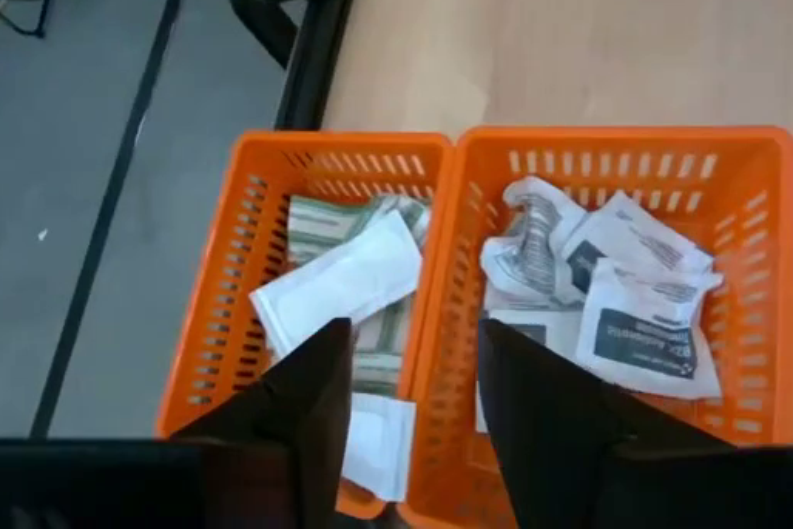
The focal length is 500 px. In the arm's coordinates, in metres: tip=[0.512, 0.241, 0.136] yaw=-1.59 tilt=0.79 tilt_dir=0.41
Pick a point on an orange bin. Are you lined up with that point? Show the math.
Orange bin: pixel (778, 267)
Going straight down, the gripper lands at: (508, 393)
Offset right in the image: about 0.093 m
Offset up in the image: about 0.030 m
Image right, in the arm's axes = (cos(yaw), sin(yaw)) = (cos(-1.59), sin(-1.59)) = (-0.019, -1.000)
Image up, in the arm's axes = (-sin(yaw), cos(yaw)) = (1.000, -0.019)
Move = offset right * image right + offset up * image up = 0.093 * (-0.019, -1.000) + 0.030 * (1.000, -0.019) = (0.028, -0.094) m
Target = tip + move = (0.512, 0.241) + (0.028, -0.094) = (0.540, 0.147) m
Length of the move = sqrt(0.028^2 + (-0.094)^2) = 0.098 m
Lined up (within 0.02 m)? 0.098 >= 0.02, so no
